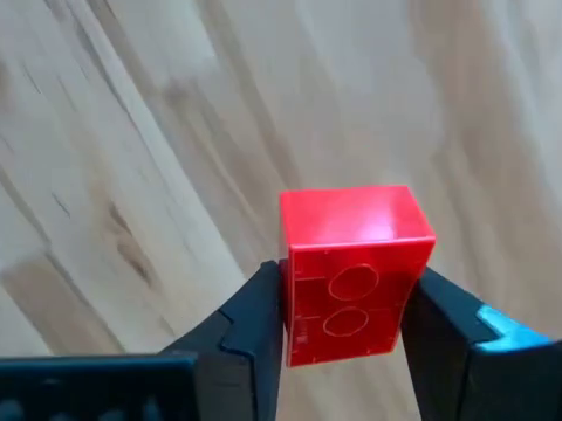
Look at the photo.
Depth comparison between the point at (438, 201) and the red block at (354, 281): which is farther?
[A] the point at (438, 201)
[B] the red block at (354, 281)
A
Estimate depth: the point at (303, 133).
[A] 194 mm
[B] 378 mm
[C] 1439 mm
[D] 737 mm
A
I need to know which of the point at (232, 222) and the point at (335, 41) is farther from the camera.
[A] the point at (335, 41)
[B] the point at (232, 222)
B
